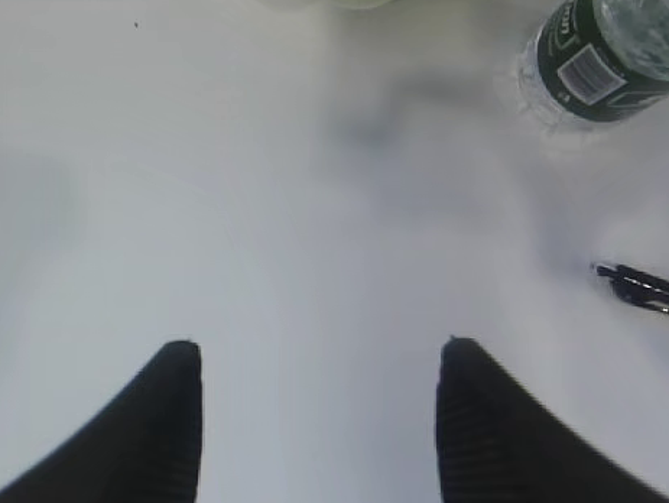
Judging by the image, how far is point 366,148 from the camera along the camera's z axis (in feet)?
1.118

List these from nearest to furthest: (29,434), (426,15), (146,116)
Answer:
(29,434) < (146,116) < (426,15)

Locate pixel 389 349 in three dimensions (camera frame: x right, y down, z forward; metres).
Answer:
(0.025, 0.044, 0.330)

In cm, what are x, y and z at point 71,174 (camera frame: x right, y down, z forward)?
(-12.1, -3.6, 32.2)

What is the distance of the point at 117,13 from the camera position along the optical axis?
0.334m

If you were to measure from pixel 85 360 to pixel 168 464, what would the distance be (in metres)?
0.234

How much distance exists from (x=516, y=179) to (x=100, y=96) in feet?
0.667

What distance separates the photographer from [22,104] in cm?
32.4

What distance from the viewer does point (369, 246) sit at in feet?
1.098

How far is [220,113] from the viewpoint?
33.4 cm

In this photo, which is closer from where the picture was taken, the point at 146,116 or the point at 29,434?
the point at 29,434

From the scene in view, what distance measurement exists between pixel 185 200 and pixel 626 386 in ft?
0.726

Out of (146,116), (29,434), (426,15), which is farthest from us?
(426,15)

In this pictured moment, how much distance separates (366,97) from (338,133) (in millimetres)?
23

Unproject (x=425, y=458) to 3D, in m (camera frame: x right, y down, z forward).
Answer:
(0.040, 0.092, 0.326)

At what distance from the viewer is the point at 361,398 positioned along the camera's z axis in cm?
32.6

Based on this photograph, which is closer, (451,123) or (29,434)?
(29,434)

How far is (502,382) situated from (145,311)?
242 mm

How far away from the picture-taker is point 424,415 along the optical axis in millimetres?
328

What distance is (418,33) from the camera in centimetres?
35.1

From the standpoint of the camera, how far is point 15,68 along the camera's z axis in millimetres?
325
